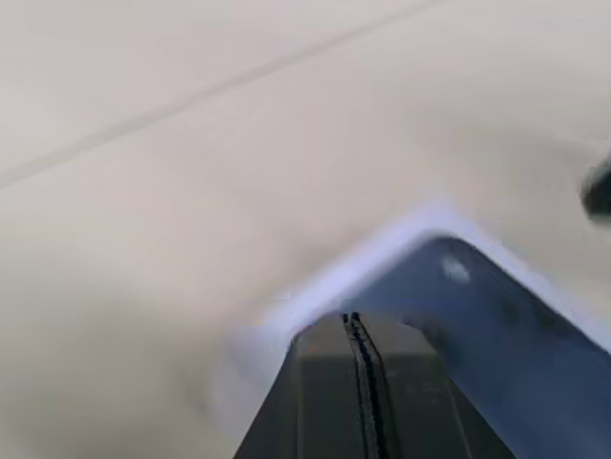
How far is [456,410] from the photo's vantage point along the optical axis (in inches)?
2.69

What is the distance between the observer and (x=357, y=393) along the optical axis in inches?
2.69

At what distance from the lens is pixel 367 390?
69 millimetres

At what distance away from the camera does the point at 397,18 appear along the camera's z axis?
1.236ft

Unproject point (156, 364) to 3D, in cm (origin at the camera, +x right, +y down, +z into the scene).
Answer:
(-4.2, 3.8, 18.2)

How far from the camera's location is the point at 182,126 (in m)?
0.267

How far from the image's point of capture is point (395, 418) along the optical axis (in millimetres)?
66

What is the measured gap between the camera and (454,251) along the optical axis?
189mm

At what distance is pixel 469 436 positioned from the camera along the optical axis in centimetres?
6.5

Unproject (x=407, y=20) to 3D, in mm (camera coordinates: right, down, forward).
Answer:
(57, -117, 377)

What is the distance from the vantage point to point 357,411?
0.066 meters

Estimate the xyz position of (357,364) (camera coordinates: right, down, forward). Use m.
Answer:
(0.006, 0.015, 0.073)
